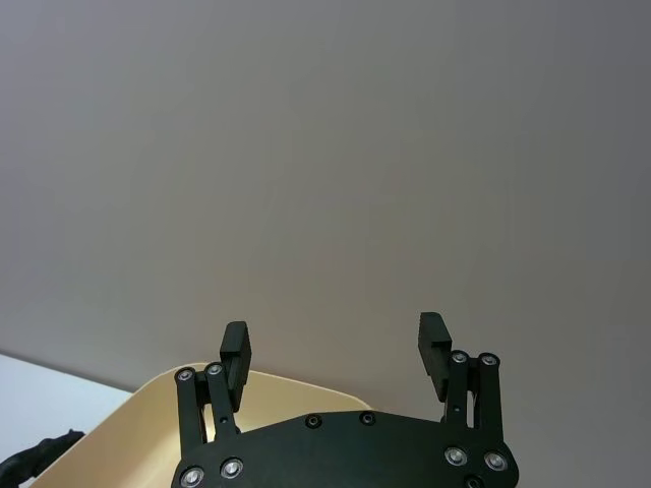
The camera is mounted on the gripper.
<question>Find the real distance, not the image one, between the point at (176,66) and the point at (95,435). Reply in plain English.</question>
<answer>The distance separating the point at (176,66) and the point at (95,435) is roughly 32.2 centimeters.</answer>
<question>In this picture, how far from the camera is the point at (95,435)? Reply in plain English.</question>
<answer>The image puts the point at (95,435) at a depth of 34.8 centimeters.</answer>
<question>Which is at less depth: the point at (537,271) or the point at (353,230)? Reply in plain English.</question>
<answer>For the point at (537,271) versus the point at (353,230), closer to the camera is the point at (537,271).</answer>
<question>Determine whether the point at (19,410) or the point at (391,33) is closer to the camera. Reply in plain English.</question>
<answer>Between the point at (19,410) and the point at (391,33), the one that comes first in depth is the point at (391,33).</answer>
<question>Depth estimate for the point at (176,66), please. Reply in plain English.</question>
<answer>The range from the camera to the point at (176,66) is 31.2 centimeters.</answer>
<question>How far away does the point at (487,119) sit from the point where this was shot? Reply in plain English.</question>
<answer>Seen from the camera, the point at (487,119) lies at a depth of 24.3 centimeters.</answer>
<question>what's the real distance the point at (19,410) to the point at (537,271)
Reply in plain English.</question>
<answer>As the crow flies, the point at (19,410) to the point at (537,271) is 60.1 centimeters.</answer>
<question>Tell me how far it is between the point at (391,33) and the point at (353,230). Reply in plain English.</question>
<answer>Between the point at (391,33) and the point at (353,230), the distance is 13.7 centimeters.</answer>
